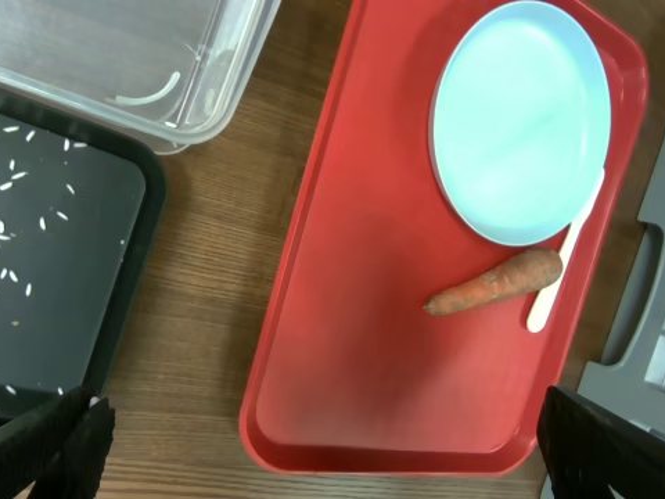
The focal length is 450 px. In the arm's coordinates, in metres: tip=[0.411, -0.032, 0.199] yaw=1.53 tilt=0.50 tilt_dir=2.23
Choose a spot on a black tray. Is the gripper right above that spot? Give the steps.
Black tray: at (51, 331)
Spot straight below the gripper: (197, 259)
Gap right in the picture ≈ -0.084 m
Gap up in the picture ≈ -0.036 m
Picture right, in the arm's axes = (cos(yaw), sin(yaw)) = (cos(1.53), sin(1.53)) = (0.041, 0.999)
Picture up, in the arm's axes = (-sin(yaw), cos(yaw)) = (-0.999, 0.041)
Move = gap right × picture right + gap up × picture up = -0.084 × (0.041, 0.999) + (-0.036) × (-0.999, 0.041) = (0.033, -0.085) m
Goal = tip + move = (0.411, -0.032) + (0.033, -0.085) = (0.444, -0.117) m
Length of the move = √(0.033² + (-0.085)²) = 0.091 m
Lined up (within 0.02 m)? 0.091 ≥ 0.02, so no
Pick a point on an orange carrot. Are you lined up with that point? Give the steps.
Orange carrot: at (532, 269)
Spot straight below the gripper: (197, 259)
Gap right in the picture ≈ 0.254 m
Gap up in the picture ≈ -0.018 m
Picture right, in the arm's axes = (cos(yaw), sin(yaw)) = (cos(1.53), sin(1.53)) = (0.041, 0.999)
Picture up, in the arm's axes = (-sin(yaw), cos(yaw)) = (-0.999, 0.041)
Move = gap right × picture right + gap up × picture up = 0.254 × (0.041, 0.999) + (-0.018) × (-0.999, 0.041) = (0.028, 0.253) m
Goal = tip + move = (0.411, -0.032) + (0.028, 0.253) = (0.439, 0.221) m
Length of the move = √(0.028² + 0.253²) = 0.255 m
Lined up (within 0.02 m)? 0.255 ≥ 0.02, so no
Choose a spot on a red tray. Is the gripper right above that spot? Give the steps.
Red tray: at (394, 390)
Spot straight below the gripper: (197, 259)
Gap right in the picture ≈ 0.149 m
Gap up in the picture ≈ -0.115 m
Picture right, in the arm's axes = (cos(yaw), sin(yaw)) = (cos(1.53), sin(1.53)) = (0.041, 0.999)
Picture up, in the arm's axes = (-sin(yaw), cos(yaw)) = (-0.999, 0.041)
Move = gap right × picture right + gap up × picture up = 0.149 × (0.041, 0.999) + (-0.115) × (-0.999, 0.041) = (0.121, 0.144) m
Goal = tip + move = (0.411, -0.032) + (0.121, 0.144) = (0.532, 0.112) m
Length of the move = √(0.121² + 0.144²) = 0.188 m
Lined up (within 0.02 m)? 0.188 ≥ 0.02, so no
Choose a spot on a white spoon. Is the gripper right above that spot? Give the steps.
White spoon: at (541, 309)
Spot straight below the gripper: (197, 259)
Gap right in the picture ≈ 0.296 m
Gap up in the picture ≈ -0.061 m
Picture right, in the arm's axes = (cos(yaw), sin(yaw)) = (cos(1.53), sin(1.53)) = (0.041, 0.999)
Picture up, in the arm's axes = (-sin(yaw), cos(yaw)) = (-0.999, 0.041)
Move = gap right × picture right + gap up × picture up = 0.296 × (0.041, 0.999) + (-0.061) × (-0.999, 0.041) = (0.073, 0.293) m
Goal = tip + move = (0.411, -0.032) + (0.073, 0.293) = (0.484, 0.261) m
Length of the move = √(0.073² + 0.293²) = 0.302 m
Lined up (within 0.02 m)? 0.302 ≥ 0.02, so no
